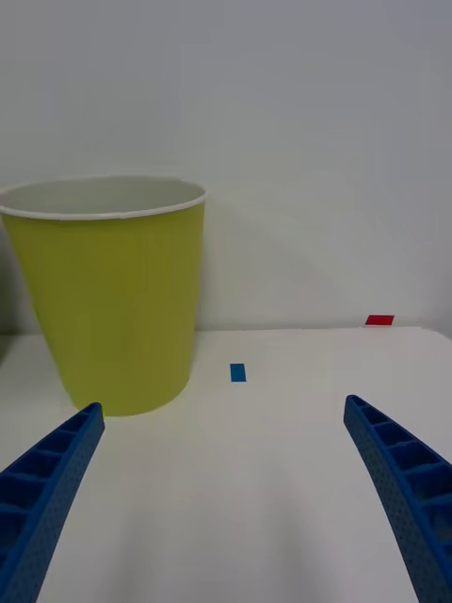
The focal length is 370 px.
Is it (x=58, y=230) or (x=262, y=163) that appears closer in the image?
(x=58, y=230)

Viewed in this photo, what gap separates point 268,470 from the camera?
35.2cm

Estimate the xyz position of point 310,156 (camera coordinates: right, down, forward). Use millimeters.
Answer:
(108, -184, 464)

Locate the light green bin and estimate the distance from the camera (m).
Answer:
(119, 301), 0.337 m

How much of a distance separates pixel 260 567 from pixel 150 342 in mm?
213

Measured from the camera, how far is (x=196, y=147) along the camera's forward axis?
0.449 m

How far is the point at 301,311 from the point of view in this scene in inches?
22.80

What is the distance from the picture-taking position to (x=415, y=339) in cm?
56.3

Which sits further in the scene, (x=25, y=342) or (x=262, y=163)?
(x=25, y=342)

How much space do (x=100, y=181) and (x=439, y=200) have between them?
45.2 cm

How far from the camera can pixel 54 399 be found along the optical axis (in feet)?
1.410

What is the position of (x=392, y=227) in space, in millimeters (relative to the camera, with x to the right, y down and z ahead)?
(237, -106, 521)

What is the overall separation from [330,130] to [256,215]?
136mm

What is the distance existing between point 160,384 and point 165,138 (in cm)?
28.9

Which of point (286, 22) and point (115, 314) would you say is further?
point (286, 22)

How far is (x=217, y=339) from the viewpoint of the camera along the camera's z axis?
549 mm

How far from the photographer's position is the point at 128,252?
312 mm

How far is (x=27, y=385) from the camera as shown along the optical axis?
1.477 ft
